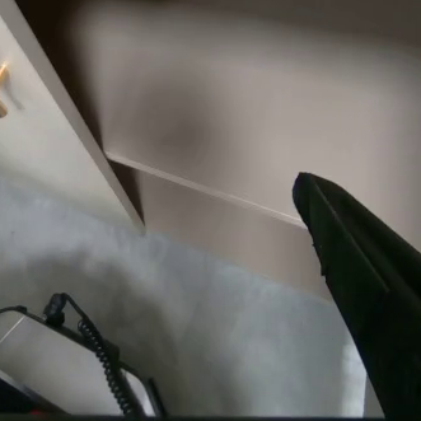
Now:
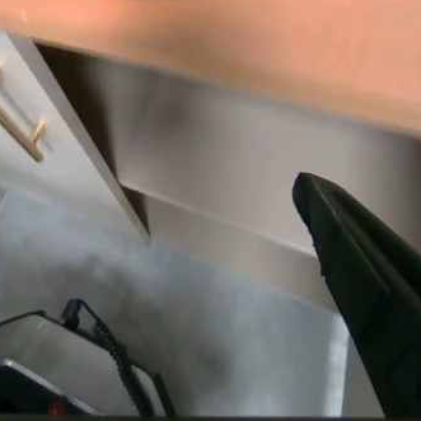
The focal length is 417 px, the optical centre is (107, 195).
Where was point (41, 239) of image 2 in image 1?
[28, 231]
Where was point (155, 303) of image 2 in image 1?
[151, 301]
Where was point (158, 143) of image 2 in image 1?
[152, 108]
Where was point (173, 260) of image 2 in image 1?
[171, 253]
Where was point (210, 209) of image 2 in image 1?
[212, 184]
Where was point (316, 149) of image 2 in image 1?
[339, 114]
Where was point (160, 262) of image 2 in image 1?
[157, 256]
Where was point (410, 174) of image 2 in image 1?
out of view
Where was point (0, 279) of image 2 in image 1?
out of view
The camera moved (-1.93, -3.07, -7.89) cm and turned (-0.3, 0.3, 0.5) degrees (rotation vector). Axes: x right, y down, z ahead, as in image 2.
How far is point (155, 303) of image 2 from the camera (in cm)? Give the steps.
Same point in image 1: (151, 301)
Lens distortion: small
Without the rotation = (151, 301) rotated by (0.3, -0.3, -0.5) degrees = (150, 298)
Disparity in x = 150 − 155 = -5 px, too small to triangulate
Depth ≈ 88.8 cm
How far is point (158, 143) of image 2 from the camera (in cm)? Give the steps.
Same point in image 1: (152, 108)
Lens distortion: small
Without the rotation = (152, 108) rotated by (0.3, -0.3, -0.5) degrees = (149, 105)
Disparity in y = 105 − 143 = -38 px
Pixels from centre = 105 − 195 = -90 px
Depth = (focal length × move down − pixels from centre × move ahead) / disparity = (417 × (-3.07) − (-90) × (-7.89)) / (-38) = (-1280.19 − 710.1) / (-38) = -1990.29 / (-38) = 52.4 cm
